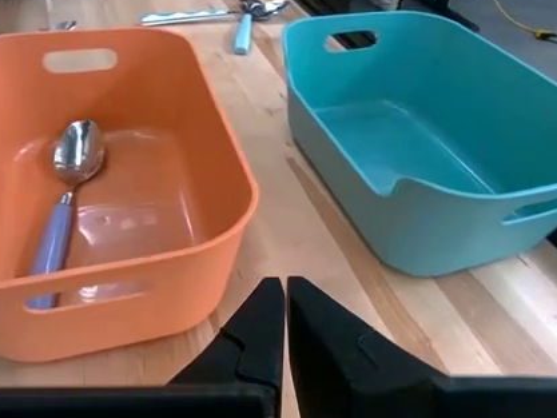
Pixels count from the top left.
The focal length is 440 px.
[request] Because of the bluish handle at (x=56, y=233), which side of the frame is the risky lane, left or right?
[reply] left
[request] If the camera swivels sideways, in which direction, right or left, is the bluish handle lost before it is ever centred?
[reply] right
